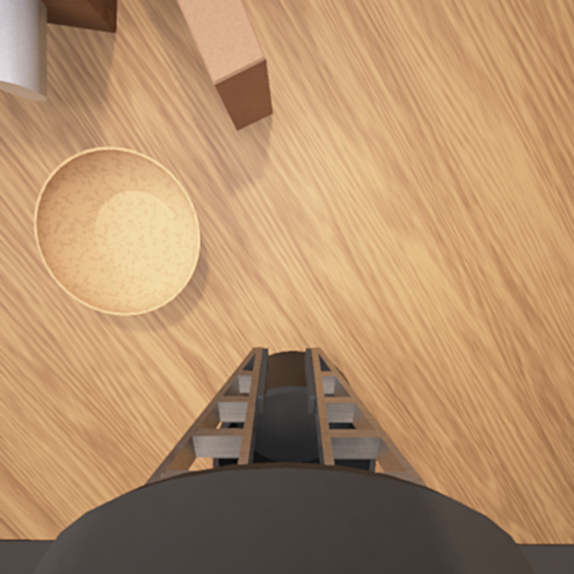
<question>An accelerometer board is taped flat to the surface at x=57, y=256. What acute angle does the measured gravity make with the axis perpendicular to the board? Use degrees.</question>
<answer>59</answer>
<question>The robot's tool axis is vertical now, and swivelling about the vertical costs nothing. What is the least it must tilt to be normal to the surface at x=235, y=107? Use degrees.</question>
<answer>90</answer>
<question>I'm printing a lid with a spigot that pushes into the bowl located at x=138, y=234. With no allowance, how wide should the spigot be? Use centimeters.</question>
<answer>8.3</answer>
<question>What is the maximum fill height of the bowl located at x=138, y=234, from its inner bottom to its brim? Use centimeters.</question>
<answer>2.0</answer>
